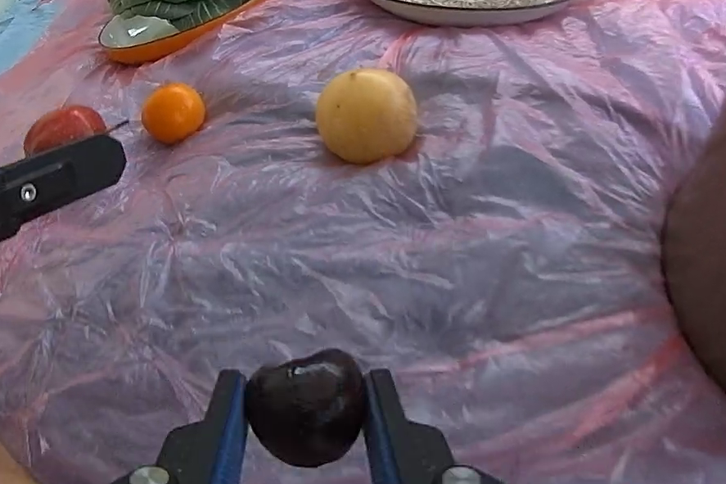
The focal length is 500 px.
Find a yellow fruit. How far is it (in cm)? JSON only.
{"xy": [365, 108], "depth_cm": 22.9}
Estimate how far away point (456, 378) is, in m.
0.164
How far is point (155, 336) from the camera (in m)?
0.202
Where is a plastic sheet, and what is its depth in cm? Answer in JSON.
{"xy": [492, 263], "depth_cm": 18.7}
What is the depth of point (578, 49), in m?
0.253
